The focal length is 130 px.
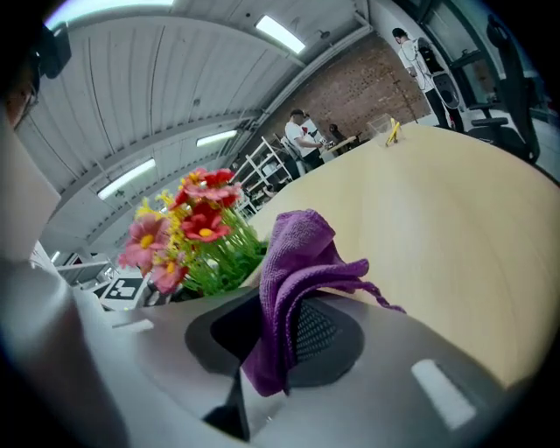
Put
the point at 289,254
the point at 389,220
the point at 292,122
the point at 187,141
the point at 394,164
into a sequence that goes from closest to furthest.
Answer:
1. the point at 289,254
2. the point at 389,220
3. the point at 394,164
4. the point at 292,122
5. the point at 187,141

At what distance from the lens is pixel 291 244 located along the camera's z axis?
0.10 metres

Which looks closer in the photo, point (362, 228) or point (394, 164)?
point (362, 228)

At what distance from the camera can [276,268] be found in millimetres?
95

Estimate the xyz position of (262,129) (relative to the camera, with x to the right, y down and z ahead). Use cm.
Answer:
(-49.1, -310.8, 388.0)

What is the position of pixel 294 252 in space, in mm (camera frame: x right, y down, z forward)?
(13, 23, 98)

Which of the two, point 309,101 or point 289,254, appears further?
point 309,101

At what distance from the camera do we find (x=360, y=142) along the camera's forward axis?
2.50 metres

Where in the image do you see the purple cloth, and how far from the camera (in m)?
[297, 262], 0.098 m

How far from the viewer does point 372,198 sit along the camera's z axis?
0.795ft

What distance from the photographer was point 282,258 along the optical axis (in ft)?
0.32

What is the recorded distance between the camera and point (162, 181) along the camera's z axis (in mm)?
3250

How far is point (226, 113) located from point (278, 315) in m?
4.04

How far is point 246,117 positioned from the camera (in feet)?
10.23

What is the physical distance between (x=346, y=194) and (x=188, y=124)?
10.992 ft

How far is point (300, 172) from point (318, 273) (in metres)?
2.29

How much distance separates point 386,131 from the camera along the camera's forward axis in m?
0.37

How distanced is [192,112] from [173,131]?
0.52m
